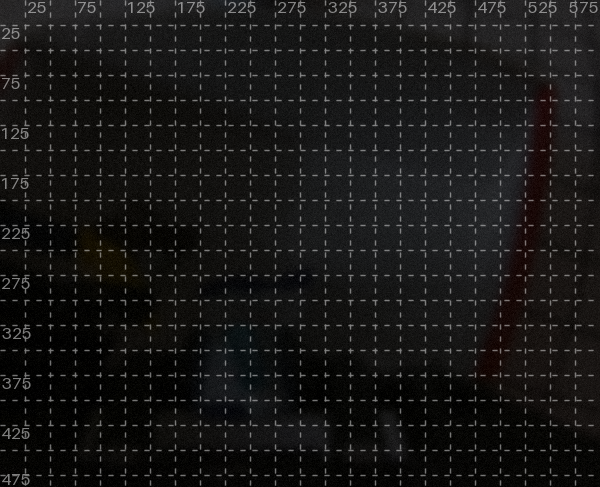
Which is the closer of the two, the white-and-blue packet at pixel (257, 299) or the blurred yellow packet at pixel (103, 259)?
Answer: The blurred yellow packet.
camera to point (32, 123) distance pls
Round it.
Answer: 21 centimeters.
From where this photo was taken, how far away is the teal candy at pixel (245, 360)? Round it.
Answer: 20 centimeters.
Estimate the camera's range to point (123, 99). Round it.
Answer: 24 centimeters.
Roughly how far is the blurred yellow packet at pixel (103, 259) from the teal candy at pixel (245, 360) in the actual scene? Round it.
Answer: 9 centimeters.
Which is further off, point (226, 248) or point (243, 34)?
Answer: Point (226, 248).
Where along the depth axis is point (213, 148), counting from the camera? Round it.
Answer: 25 centimeters.
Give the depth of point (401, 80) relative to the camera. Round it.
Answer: 14 centimeters.
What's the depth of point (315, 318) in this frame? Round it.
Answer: 22 centimeters.
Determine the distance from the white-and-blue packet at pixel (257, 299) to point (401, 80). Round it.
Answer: 13 centimeters.
